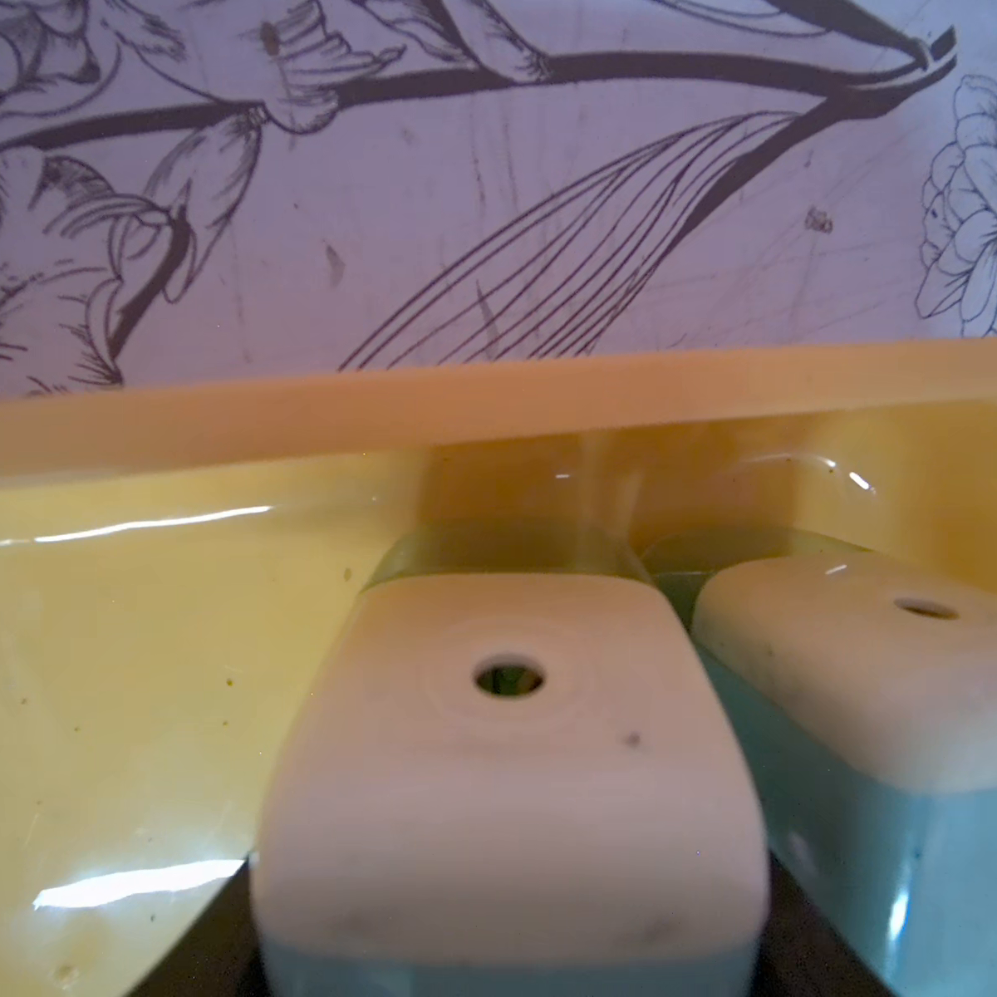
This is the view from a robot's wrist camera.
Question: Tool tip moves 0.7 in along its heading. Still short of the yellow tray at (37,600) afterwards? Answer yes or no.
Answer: Yes

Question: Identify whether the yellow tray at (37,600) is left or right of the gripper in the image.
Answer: The answer is left.

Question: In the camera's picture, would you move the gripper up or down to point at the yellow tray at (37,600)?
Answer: Up from the camera's view.

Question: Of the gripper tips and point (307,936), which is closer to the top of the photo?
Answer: The gripper tips are closer to the top edge than point (307,936).

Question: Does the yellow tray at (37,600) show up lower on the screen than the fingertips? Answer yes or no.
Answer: No.

